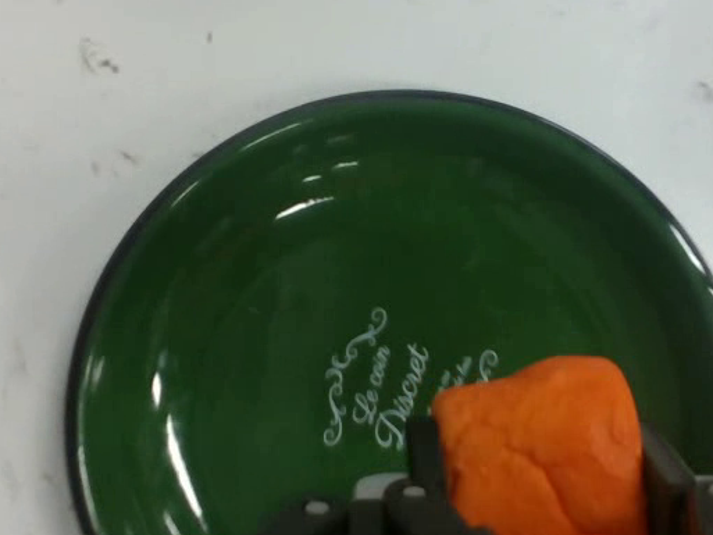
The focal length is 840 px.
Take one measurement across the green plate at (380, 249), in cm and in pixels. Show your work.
Real span ≈ 21.6 cm
Edges: (68, 411), (692, 246)
Span in the image = √((692 - 68)² + (411 - 246)²) = 645 px
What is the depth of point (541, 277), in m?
0.312
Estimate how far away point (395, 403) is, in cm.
30.6
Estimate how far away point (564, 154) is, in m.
0.299
